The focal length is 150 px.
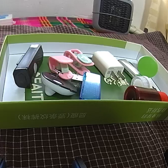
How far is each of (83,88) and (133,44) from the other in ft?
0.553

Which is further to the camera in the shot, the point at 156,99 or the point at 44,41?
the point at 44,41

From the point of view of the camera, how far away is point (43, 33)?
22.1cm

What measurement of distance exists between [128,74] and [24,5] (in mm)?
488

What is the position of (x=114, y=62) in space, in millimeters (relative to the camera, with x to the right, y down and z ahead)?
(45, -31, 221)

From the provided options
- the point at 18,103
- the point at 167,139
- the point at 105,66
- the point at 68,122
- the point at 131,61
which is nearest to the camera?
the point at 18,103

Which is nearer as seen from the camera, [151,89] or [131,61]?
[151,89]

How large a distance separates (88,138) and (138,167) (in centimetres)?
5.7

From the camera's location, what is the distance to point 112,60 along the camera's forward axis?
22.5cm

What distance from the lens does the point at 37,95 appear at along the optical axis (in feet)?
0.532

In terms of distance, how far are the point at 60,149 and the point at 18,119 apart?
4.4 cm

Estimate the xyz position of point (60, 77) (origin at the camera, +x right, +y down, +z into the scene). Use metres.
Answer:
(-0.026, -0.008, 0.172)

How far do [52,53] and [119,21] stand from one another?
0.281 m

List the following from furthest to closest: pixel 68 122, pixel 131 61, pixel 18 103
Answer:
pixel 131 61
pixel 68 122
pixel 18 103

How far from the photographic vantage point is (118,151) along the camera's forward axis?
0.133 metres

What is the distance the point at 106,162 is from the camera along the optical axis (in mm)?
121

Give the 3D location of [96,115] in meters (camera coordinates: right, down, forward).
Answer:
(0.011, 0.028, 0.137)

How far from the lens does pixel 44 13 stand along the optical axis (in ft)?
1.827

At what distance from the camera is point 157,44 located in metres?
0.444

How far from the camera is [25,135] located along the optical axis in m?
0.123

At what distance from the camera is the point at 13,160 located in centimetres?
10.3

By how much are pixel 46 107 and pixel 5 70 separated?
0.104 metres

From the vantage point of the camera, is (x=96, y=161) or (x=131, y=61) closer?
(x=96, y=161)
